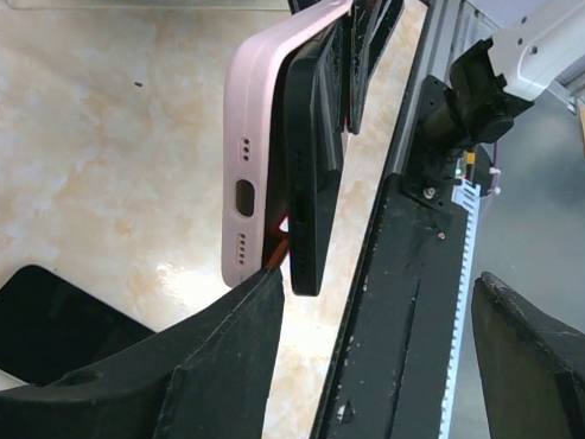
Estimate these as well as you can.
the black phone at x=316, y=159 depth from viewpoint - 13.1 centimeters
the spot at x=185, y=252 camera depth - 45.2 centimeters
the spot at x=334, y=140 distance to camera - 15.4 centimeters
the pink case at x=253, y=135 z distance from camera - 12.7 centimeters
